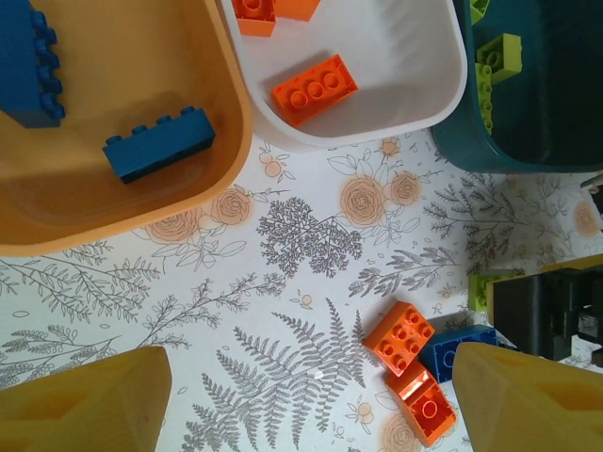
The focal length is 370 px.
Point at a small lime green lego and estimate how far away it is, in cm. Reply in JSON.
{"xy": [501, 54], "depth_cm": 31.7}
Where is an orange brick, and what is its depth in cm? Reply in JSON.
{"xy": [402, 333], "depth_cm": 28.1}
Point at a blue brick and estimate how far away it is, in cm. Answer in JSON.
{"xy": [135, 155], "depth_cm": 21.6}
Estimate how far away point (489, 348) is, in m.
0.084
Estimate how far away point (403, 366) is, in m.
0.277
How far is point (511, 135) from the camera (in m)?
0.349
